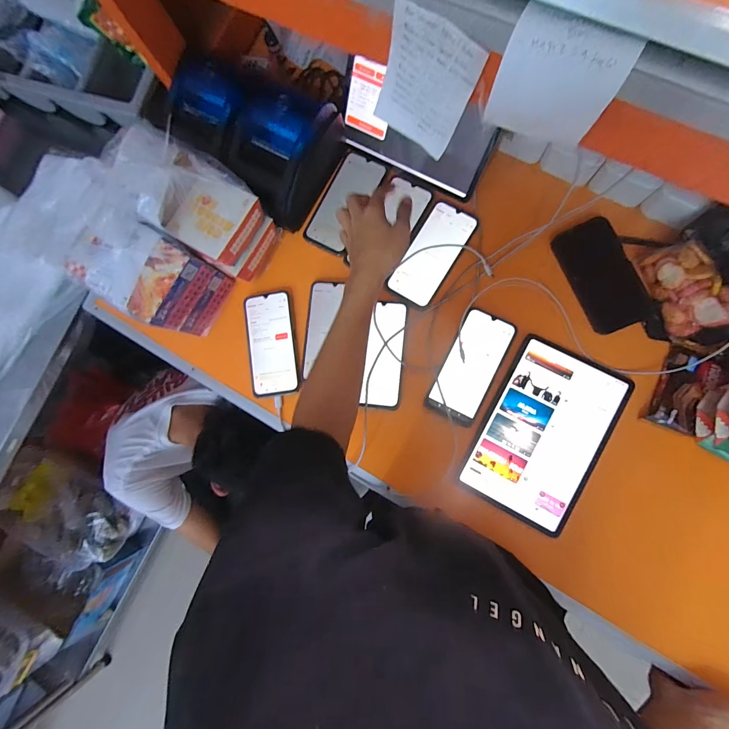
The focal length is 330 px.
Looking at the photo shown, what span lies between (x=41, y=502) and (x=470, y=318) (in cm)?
158.4

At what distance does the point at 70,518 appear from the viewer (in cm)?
103.2

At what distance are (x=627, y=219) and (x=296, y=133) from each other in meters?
0.512

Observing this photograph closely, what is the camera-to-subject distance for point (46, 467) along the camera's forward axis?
3.960 feet

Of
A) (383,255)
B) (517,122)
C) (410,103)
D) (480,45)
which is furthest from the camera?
(383,255)

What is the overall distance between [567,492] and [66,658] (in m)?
1.701

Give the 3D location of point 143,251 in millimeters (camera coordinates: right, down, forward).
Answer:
(-325, -166, 503)

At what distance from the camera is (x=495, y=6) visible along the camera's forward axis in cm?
22.0

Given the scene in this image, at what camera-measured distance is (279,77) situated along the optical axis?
57.2cm

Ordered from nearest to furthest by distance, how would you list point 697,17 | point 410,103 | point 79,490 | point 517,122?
point 697,17, point 517,122, point 410,103, point 79,490

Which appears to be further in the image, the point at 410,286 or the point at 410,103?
the point at 410,286

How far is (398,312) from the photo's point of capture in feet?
1.722

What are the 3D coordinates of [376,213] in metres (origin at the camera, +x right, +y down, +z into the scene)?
(0.017, -0.188, 0.417)

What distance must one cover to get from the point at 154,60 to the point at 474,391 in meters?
0.670

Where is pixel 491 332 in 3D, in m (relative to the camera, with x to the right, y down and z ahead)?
(0.194, -0.048, 0.499)

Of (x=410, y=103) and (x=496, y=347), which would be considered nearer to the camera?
(x=410, y=103)

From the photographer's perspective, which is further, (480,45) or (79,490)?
(79,490)

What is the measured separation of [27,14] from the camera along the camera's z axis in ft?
1.949

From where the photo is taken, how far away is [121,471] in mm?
706

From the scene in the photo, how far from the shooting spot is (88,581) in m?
1.178

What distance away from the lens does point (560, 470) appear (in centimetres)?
47.0

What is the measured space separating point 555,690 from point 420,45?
1.446 ft

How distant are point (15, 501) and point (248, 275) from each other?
4.357ft
